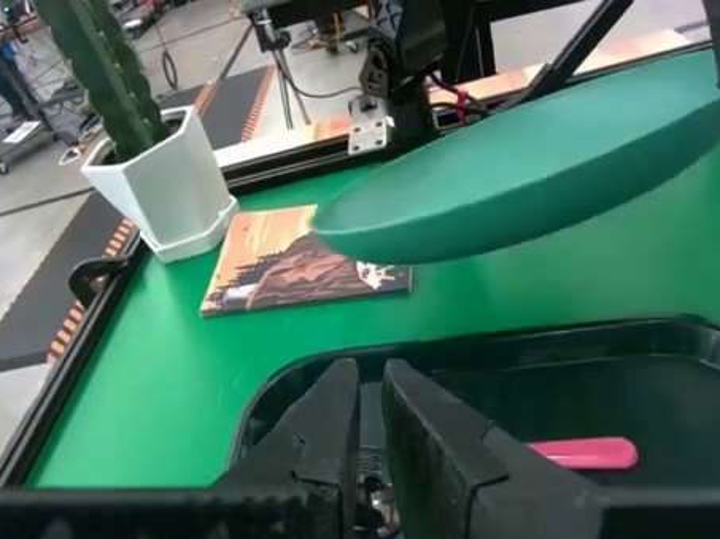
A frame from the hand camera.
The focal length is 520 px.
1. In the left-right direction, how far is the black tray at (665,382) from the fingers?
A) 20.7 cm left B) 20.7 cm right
B
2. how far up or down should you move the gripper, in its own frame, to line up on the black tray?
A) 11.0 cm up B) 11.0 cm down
B
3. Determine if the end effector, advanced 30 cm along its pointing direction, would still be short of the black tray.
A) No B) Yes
A
